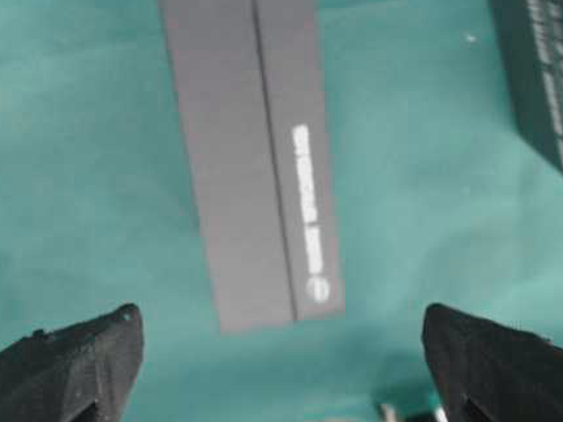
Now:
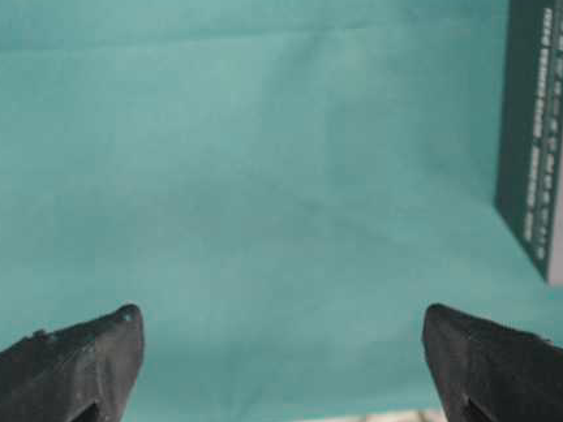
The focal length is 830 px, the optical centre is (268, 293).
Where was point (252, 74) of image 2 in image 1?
out of view
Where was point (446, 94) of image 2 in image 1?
[128, 130]
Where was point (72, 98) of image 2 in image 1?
out of view
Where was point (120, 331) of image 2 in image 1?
on the gripper
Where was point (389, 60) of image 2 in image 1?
[55, 101]
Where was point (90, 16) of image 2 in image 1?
out of view
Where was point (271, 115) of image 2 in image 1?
out of view
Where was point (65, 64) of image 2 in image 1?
out of view
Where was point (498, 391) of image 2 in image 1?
on the gripper
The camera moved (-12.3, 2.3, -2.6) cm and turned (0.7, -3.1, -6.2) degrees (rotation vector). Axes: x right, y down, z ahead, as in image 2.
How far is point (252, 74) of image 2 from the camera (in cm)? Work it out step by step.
In image 1: out of view, so can't triangulate
Depth ≈ 39.7 cm
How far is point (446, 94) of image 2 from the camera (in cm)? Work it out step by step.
In image 1: (128, 130)
Lens distortion: small
Without the rotation = (128, 130) rotated by (-0.7, 3.1, 6.2) degrees = (192, 130)
Disparity in x = 192 - 446 = -254 px
Pixels from centre = 192 - 268 = -76 px
Depth = (focal length × move right - pixels from centre × move ahead) / disparity = (830 × (-12.3) - (-76) × (-2.6)) / (-254) = (-10209 - 197.6) / (-254) = -10406.6 / (-254) = 41.0 cm
